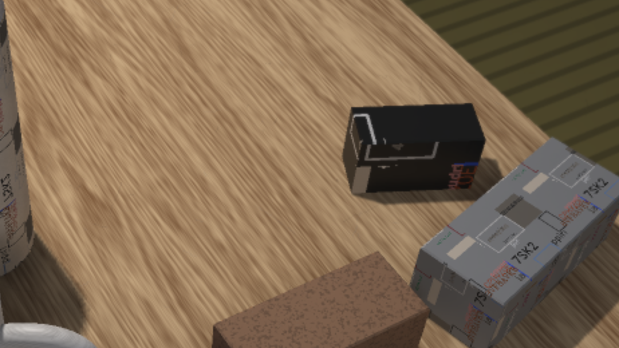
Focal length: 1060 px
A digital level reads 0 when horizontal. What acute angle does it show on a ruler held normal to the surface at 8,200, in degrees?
0

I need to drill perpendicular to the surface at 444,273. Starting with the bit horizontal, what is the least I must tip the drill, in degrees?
1

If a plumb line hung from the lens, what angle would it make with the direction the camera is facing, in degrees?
46

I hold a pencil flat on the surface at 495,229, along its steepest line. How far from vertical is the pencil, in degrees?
90

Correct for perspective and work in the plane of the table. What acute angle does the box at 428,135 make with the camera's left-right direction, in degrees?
9

